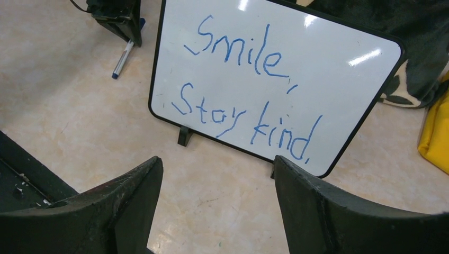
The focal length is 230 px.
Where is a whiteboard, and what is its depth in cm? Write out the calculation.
Position in the image: (270, 75)
Edges: (157, 40), (368, 112)
Apparent size = sqrt((368 - 157)^2 + (112 - 40)^2) = 223 px
Real size ≈ 29.6 cm
Distance = focal length * real size / apparent size = 230 * 29.6 / 223 = 30.5 cm
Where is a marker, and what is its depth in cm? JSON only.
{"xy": [120, 63], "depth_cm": 42.5}
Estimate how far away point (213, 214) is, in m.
0.336
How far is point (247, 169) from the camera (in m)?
0.373
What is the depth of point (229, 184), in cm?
35.8
